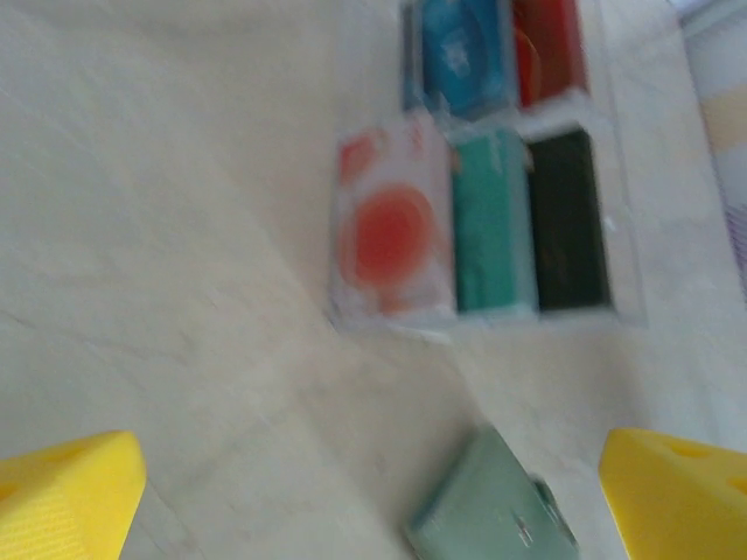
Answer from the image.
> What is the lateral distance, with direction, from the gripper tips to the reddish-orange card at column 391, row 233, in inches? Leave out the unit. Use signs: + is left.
-0.4
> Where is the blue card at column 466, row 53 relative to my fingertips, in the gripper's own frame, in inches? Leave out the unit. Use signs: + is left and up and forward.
[-1.9, 3.0, 7.1]
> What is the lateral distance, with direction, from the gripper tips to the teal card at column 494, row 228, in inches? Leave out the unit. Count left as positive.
-2.1
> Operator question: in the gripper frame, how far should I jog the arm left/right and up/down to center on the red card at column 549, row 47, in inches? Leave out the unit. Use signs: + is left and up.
[-3.4, 3.1]
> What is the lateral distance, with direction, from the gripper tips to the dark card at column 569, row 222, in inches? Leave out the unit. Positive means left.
-3.4
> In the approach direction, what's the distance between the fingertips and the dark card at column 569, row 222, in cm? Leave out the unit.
12.0
